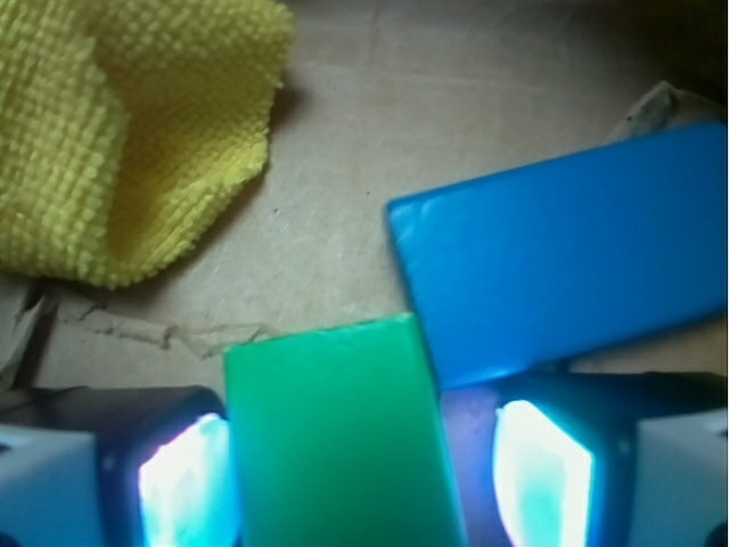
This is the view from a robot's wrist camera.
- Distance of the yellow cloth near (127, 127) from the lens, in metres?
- It's 0.056 m away.
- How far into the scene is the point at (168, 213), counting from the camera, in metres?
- I'd say 0.067 m.
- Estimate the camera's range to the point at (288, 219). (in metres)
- The point at (288, 219) sits about 0.076 m away.
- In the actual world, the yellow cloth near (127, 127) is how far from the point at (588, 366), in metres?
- About 0.088 m apart.
